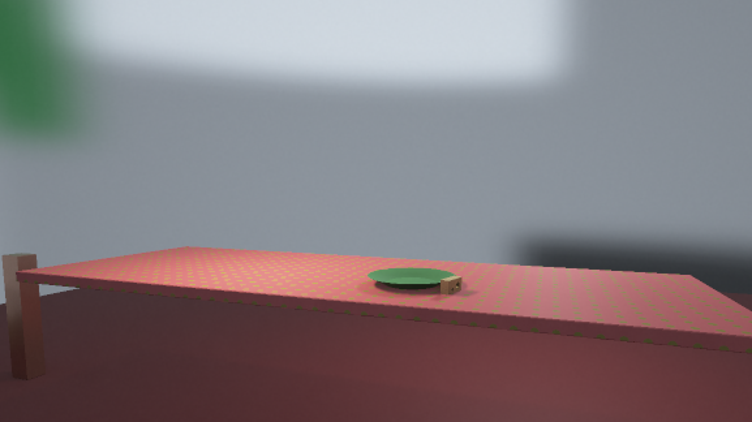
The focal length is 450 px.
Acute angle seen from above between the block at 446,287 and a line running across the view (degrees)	50
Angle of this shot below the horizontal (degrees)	3
